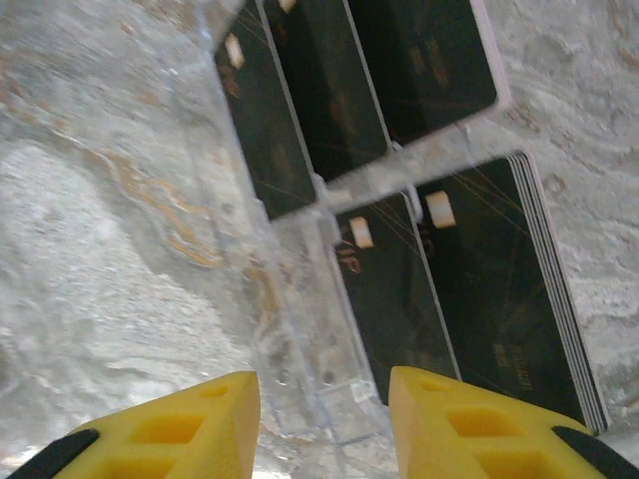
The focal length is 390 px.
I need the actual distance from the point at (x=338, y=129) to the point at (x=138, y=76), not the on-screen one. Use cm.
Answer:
13.3
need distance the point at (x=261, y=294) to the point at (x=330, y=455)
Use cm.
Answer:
10.0
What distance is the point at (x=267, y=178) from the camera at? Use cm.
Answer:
16.9
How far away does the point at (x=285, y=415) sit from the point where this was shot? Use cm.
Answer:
21.8
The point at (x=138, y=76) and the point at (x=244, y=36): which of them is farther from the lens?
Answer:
point at (x=138, y=76)
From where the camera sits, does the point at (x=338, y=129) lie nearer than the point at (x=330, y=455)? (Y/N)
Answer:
Y
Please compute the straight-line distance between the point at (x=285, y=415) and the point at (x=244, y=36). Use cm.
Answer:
19.2
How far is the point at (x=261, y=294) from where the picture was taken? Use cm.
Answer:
21.6
